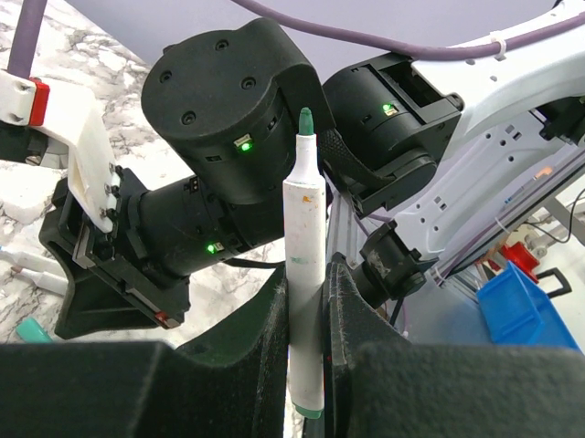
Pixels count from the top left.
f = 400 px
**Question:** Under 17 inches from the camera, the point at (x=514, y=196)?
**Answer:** No.

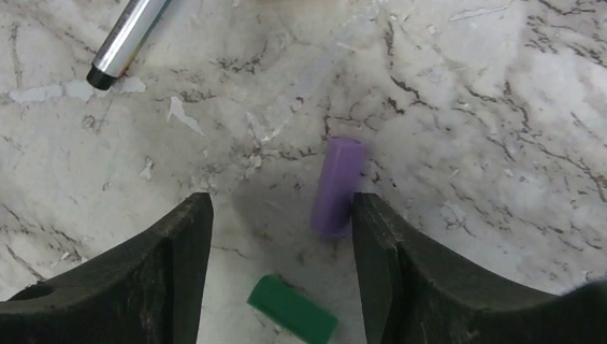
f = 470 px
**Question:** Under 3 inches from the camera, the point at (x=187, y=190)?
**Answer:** No.

